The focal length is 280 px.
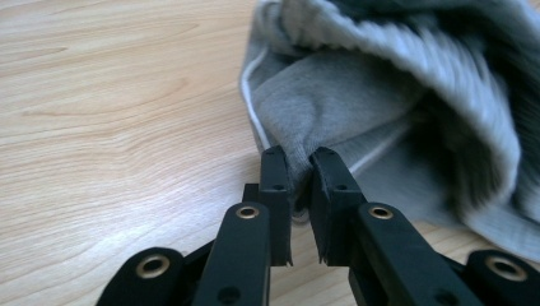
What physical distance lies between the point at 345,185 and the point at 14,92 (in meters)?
0.215

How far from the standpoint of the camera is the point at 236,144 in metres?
0.168

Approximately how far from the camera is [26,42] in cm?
20.1

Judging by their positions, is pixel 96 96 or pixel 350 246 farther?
pixel 96 96

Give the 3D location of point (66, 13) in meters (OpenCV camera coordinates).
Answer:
(-0.166, -0.114, 0.224)

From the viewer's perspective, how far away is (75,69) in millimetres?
191

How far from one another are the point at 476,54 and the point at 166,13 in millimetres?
230

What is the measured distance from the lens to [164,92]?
0.611ft

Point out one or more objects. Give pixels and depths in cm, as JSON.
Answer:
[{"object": "grey cloth", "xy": [355, 82], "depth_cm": 11.3}]

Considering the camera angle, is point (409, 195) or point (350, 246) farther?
point (409, 195)

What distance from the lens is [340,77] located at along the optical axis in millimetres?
113

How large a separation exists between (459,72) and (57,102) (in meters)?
0.215

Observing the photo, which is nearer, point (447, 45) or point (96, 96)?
point (447, 45)

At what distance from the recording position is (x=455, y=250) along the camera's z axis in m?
0.131

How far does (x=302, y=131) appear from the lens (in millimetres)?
109

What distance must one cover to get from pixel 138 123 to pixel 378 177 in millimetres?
147

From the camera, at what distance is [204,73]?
7.85 inches

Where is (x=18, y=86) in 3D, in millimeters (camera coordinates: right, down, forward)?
(-164, -44, 179)
